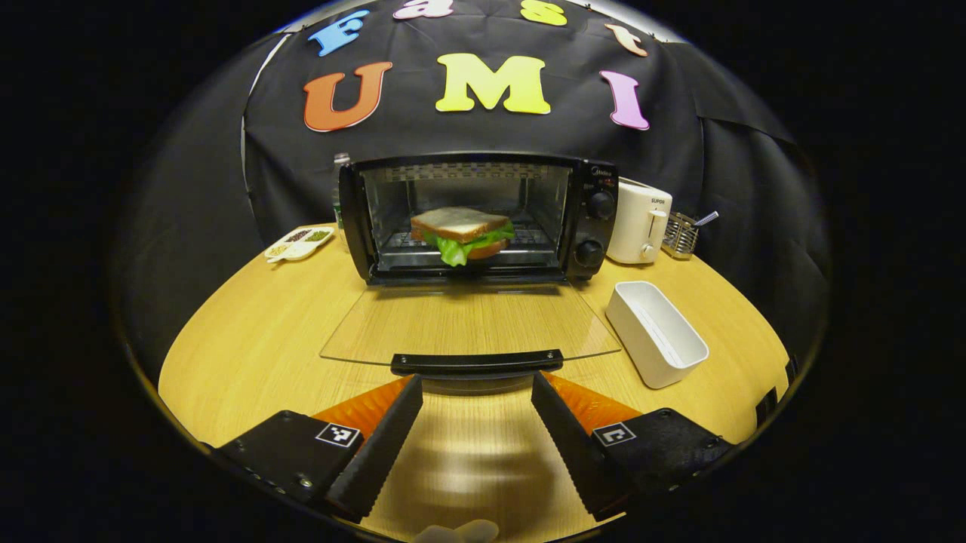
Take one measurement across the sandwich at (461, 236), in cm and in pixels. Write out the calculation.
True span: about 13.7 cm
Edge pixels: (411, 236), (513, 236)
Span in pixels = 513 - 411 = 102 px
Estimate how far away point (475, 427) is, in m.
0.16
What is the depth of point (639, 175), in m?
0.59
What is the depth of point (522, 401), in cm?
18.3
